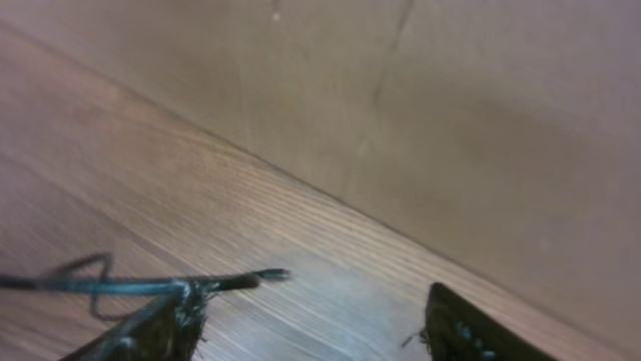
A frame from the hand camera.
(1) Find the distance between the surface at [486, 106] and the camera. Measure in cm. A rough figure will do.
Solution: 22 cm
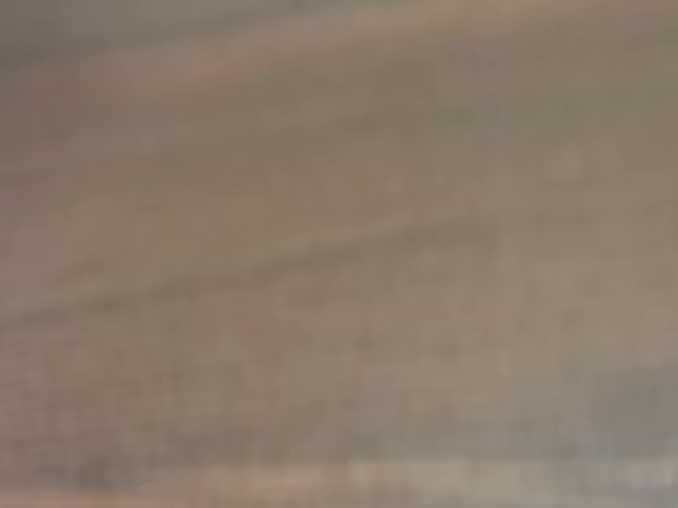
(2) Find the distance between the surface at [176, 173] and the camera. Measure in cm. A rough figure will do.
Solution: 44 cm
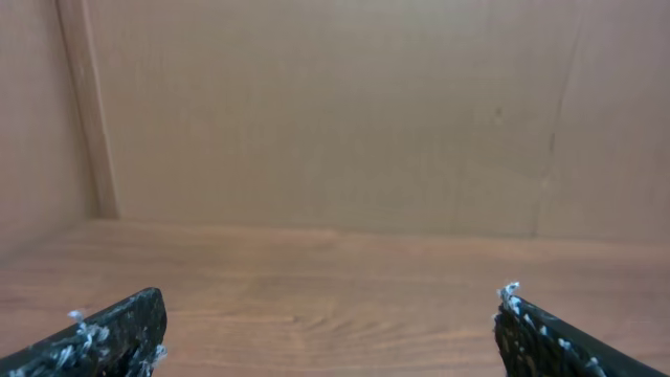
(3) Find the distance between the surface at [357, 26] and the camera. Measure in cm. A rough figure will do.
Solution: 54 cm
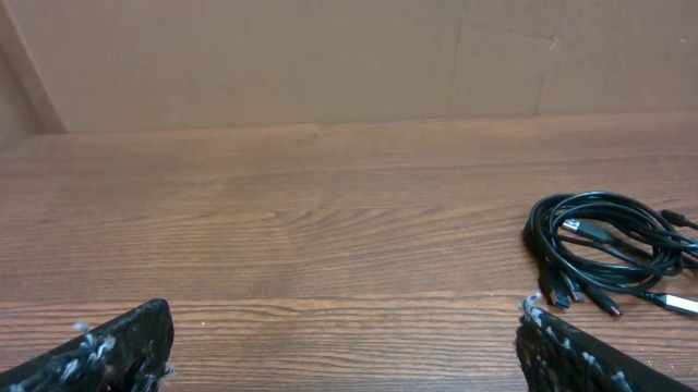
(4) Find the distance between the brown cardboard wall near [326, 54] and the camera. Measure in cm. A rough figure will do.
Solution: 55 cm
